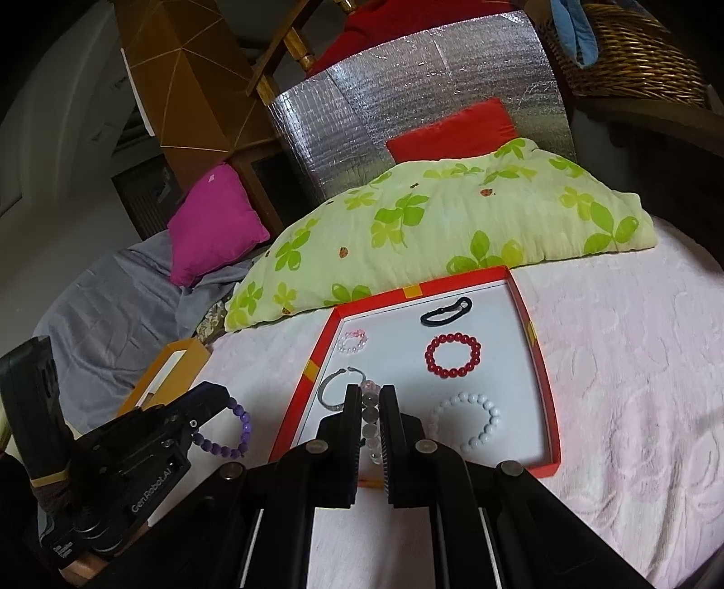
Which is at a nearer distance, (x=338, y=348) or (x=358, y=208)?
(x=338, y=348)

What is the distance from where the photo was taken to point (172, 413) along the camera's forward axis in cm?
14.0

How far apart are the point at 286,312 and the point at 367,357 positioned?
258 millimetres

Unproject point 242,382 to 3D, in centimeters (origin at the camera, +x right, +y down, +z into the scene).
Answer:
(-21.3, 10.7, 43.5)

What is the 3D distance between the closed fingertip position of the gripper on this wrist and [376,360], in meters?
0.209

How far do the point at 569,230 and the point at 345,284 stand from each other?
365 mm

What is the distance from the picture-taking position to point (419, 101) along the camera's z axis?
0.673 metres

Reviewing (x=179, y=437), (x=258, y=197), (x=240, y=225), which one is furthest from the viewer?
(x=258, y=197)

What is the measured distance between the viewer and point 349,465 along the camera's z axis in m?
0.073

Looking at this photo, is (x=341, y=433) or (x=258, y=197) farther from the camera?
(x=258, y=197)

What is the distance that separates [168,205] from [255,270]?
4.301 m

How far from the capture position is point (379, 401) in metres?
0.113

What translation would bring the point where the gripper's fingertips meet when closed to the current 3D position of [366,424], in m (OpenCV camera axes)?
(-0.001, 0.011, -0.009)

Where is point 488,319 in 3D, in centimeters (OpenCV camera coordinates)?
(14.4, 0.0, 30.7)

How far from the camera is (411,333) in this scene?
0.347 m

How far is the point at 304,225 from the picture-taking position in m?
0.556

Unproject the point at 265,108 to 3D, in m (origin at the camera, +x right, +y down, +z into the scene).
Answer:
(-0.426, -0.888, 0.867)

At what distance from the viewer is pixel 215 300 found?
0.704m

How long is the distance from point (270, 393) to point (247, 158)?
0.862m

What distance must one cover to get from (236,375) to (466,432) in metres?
0.405

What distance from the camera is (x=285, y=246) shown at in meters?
0.553

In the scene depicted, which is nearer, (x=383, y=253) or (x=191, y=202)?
(x=383, y=253)

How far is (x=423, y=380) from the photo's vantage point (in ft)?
0.928

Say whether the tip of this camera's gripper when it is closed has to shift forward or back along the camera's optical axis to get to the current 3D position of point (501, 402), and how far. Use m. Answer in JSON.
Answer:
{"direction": "forward", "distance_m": 0.094}

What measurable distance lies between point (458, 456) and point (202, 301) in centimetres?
79.6

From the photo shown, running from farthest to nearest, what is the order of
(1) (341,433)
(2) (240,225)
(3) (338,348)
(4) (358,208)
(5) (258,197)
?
(5) (258,197) → (2) (240,225) → (4) (358,208) → (3) (338,348) → (1) (341,433)

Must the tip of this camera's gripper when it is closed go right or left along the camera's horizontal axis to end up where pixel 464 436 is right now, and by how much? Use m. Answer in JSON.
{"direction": "right", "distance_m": 0.083}
